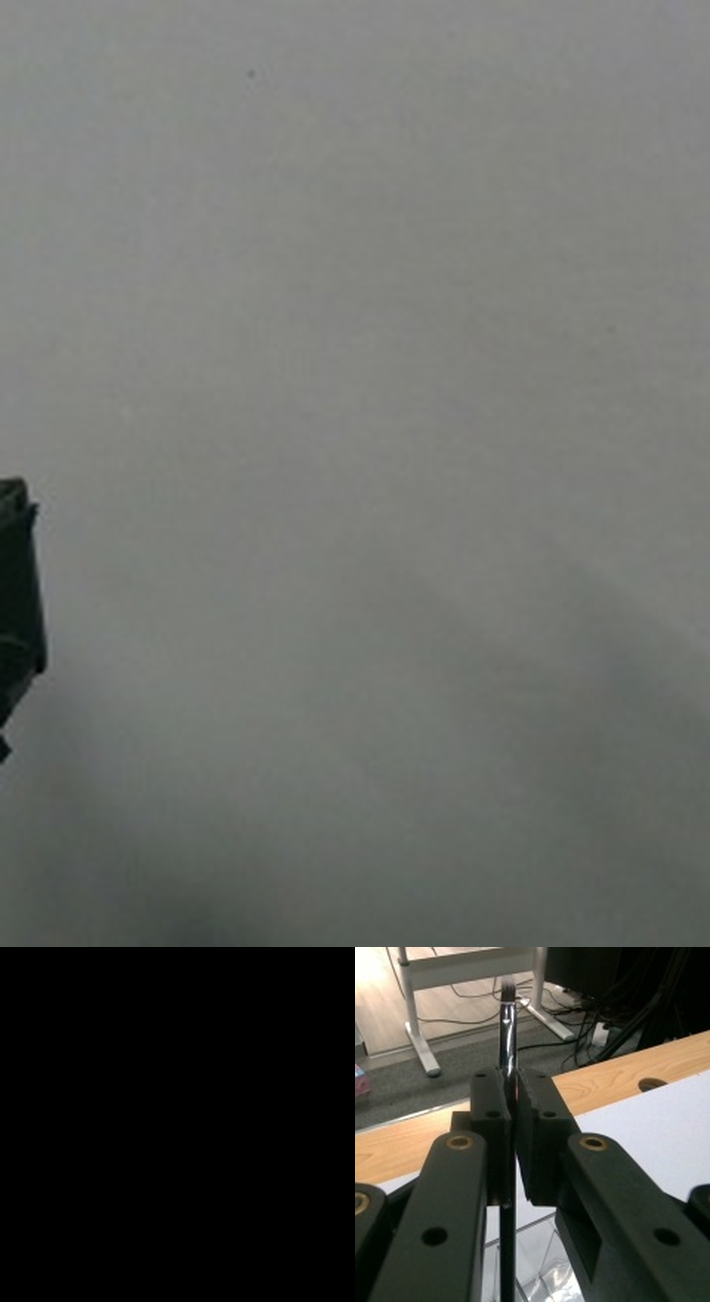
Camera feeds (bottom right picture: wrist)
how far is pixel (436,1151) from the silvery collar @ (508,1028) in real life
0.06 m
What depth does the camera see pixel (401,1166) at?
0.35 m
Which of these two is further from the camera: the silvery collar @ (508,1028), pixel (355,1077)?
Pixel (355,1077)
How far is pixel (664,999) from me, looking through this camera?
1.42 m
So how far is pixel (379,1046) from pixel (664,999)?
1.39 m
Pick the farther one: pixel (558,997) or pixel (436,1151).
Pixel (558,997)
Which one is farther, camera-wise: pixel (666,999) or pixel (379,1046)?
Pixel (379,1046)
